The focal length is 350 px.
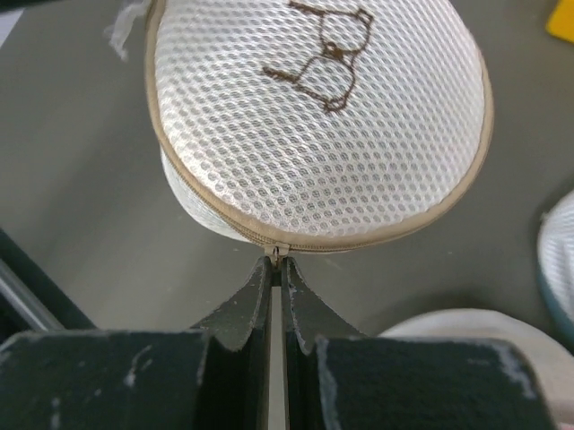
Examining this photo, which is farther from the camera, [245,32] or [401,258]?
[401,258]

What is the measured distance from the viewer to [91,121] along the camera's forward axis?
14.64 inches

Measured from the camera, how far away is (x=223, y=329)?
0.250 feet

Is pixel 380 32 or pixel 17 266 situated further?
pixel 17 266

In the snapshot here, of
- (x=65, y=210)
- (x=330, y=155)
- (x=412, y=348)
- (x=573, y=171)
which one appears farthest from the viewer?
(x=65, y=210)

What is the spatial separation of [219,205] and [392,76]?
93 mm

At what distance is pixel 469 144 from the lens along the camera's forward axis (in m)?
0.155

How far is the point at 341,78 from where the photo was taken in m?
0.148

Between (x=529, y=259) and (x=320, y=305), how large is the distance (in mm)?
226

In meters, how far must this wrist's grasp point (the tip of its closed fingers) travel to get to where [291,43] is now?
0.096

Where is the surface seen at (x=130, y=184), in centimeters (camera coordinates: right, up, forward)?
(-15.5, 3.4, 34.7)

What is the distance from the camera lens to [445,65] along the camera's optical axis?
0.523ft

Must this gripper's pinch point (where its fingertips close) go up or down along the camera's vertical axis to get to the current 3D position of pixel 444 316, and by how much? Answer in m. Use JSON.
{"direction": "down", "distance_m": 0.045}

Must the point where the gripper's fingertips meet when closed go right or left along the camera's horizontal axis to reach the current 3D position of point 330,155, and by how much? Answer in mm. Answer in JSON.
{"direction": "right", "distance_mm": 21}

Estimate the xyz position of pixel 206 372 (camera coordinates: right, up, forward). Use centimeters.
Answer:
(-0.7, -1.4, 3.2)

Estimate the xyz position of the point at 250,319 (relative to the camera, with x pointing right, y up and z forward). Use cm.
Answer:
(-0.9, -2.4, 8.4)

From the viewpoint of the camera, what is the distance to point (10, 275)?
37.1 cm

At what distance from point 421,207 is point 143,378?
131 millimetres

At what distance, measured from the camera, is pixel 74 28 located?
39.8 centimetres

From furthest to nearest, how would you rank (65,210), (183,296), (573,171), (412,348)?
(65,210) > (183,296) > (573,171) > (412,348)

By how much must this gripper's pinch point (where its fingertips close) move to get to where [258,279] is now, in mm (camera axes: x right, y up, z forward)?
(-5, 0, -35)

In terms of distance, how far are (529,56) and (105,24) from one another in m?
0.416

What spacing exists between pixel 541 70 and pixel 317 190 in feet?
0.793

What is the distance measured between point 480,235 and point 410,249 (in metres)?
0.051

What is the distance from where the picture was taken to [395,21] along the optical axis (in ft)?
0.520

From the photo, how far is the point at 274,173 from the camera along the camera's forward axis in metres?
0.139

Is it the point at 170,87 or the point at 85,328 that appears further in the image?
the point at 85,328
